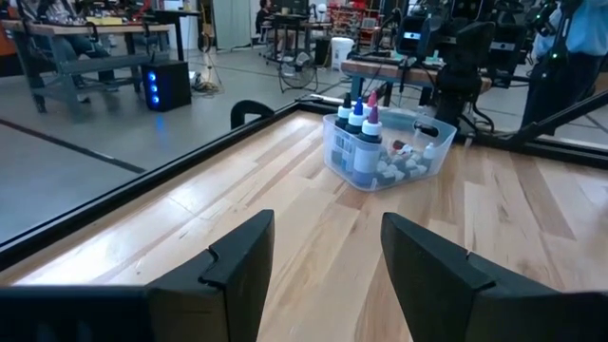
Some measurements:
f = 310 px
Of point x=522, y=210 and point x=275, y=17, the camera is closer to point x=522, y=210.
Point x=259, y=69 sits four hundred ninety-four centimetres from the camera.
Between point x=554, y=221 and point x=313, y=145, the one that comes first in depth is point x=554, y=221.
Straight-line distance, point x=104, y=130 to point x=38, y=28: eighty-two centimetres.
The distance between the lens and point x=104, y=130 is two hundred sixty centimetres.
